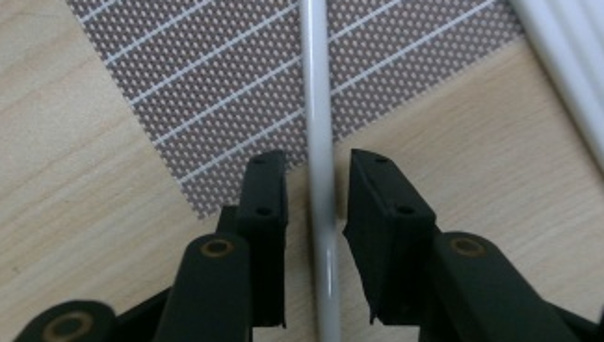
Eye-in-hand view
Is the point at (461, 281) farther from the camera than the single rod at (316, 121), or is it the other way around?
My answer is the single rod at (316, 121).
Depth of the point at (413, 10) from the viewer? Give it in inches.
Around 4.3 inches.
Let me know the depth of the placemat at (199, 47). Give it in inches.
Roughly 4.2 inches from the viewpoint.
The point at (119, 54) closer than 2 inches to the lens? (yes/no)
No
